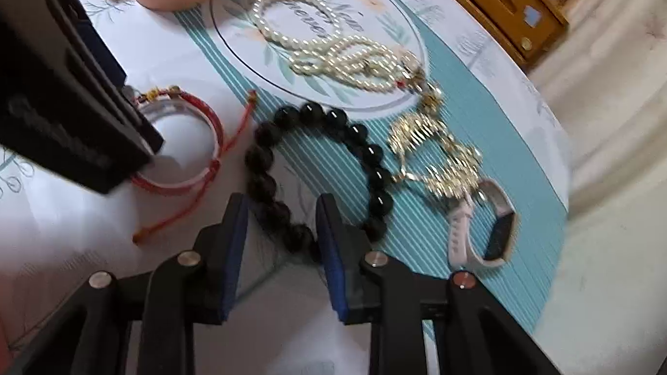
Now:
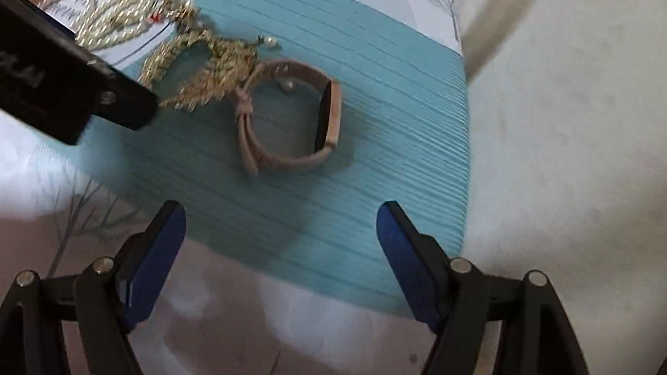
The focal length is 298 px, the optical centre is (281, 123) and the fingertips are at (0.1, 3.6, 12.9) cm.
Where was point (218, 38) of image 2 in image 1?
[452, 137]
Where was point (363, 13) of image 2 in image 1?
[523, 150]
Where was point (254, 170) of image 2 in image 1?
[463, 262]
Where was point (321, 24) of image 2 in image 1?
[501, 149]
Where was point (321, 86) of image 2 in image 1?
[503, 209]
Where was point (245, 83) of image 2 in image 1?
[472, 190]
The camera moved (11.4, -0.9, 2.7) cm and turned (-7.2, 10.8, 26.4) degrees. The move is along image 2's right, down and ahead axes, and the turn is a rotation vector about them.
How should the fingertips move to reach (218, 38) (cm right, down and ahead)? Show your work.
Match in image 1: (452, 137)
Lens distortion: too large to triangulate
Depth by eye: about 18.7 cm
Right of the camera: about -4.1 cm
Down from the camera: about -5.6 cm
From the fingertips = (right, down, depth) - fingertips = (-4.1, -5.6, 18.7) - (0.1, 3.6, 12.9) = (-4.2, -9.2, 5.8) cm
If I closed now, would that point be between the fingertips? no
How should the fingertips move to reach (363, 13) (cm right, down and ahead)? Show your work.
Match in image 1: (523, 150)
Lens distortion: too large to triangulate
Depth by eye: about 24.1 cm
Right of the camera: about 7.2 cm
Down from the camera: about -9.6 cm
From the fingertips = (right, down, depth) - fingertips = (7.2, -9.6, 24.1) - (0.1, 3.6, 12.9) = (7.1, -13.2, 11.2) cm
If I closed now, would that point be between the fingertips? no
